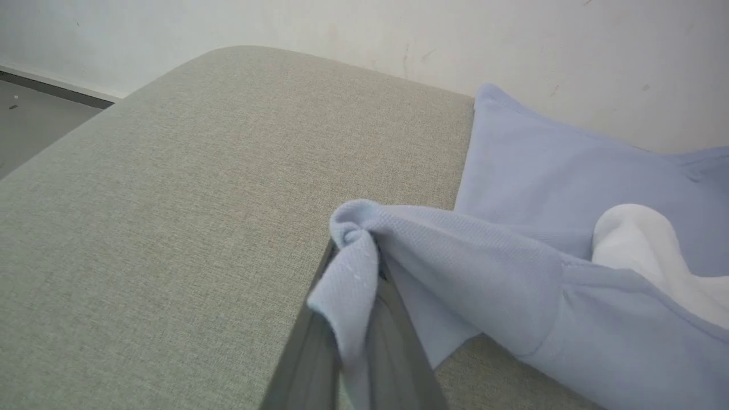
camera to the pale wall at (398,34) distance pls
Reply in plain English.
=> It's 50.3 cm away.
Please determine how far apart the spot at pixel (273,351) and the pale wall at (398,34) are. Reply in plain English.
=> Estimated: 53.1 cm.
i need the depth for the spot at pixel (242,60)
Reply in plain English.
=> Looks like 37.8 cm.
For this image, is the camera closer to the spot at pixel (69,75) or not, when compared with the spot at pixel (191,257)?
=> Nope.
Is it the case that the spot at pixel (506,148) lies farther from the camera than the spot at pixel (575,85)?
=> Nope.
